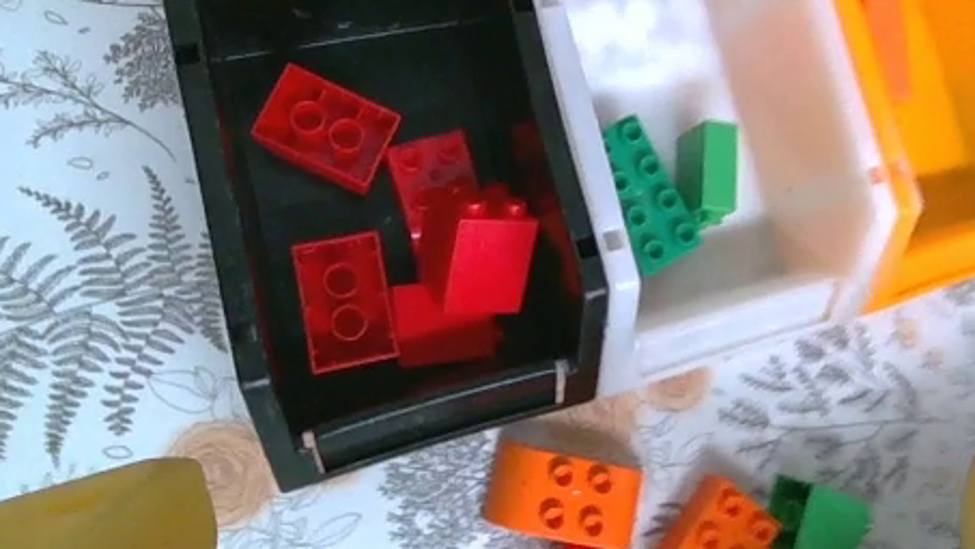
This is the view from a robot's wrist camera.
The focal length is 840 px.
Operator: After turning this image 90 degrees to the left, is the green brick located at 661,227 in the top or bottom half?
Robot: Top
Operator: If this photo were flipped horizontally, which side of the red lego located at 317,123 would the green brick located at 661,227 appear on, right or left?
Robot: Left
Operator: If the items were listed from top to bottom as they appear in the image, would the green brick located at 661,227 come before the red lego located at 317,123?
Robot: No
